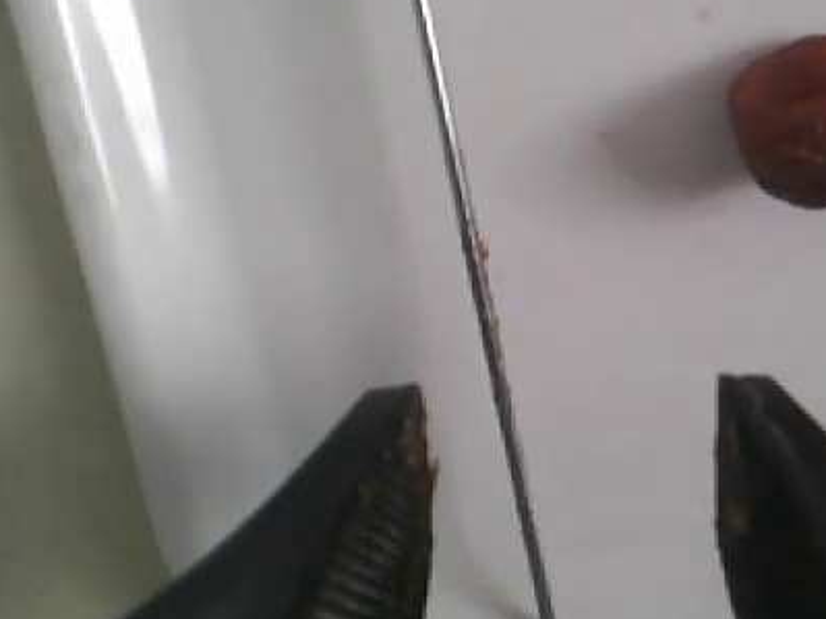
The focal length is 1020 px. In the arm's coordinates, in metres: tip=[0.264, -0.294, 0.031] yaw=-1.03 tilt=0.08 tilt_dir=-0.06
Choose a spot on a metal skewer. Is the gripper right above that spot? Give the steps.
Metal skewer: pixel (466, 222)
Where the gripper would land: (552, 317)
Error right in the image ≈ -0.013 m
Error up in the image ≈ 0.016 m
Image right, in the arm's axes = (cos(yaw), sin(yaw)) = (cos(-1.03), sin(-1.03)) = (0.515, -0.857)
Image up, in the arm's axes = (-sin(yaw), cos(yaw)) = (0.857, 0.515)
Move = error right × image right + error up × image up = -0.013 × (0.515, -0.857) + 0.016 × (0.857, 0.515) = (0.007, 0.019) m
New position = tip + move = (0.264, -0.294) + (0.007, 0.019) = (0.271, -0.275) m
Distance to move = √(0.007² + 0.019²) = 0.02025 m
Lined up (within 0.02 m)? 0.02025 ≥ 0.02, so no
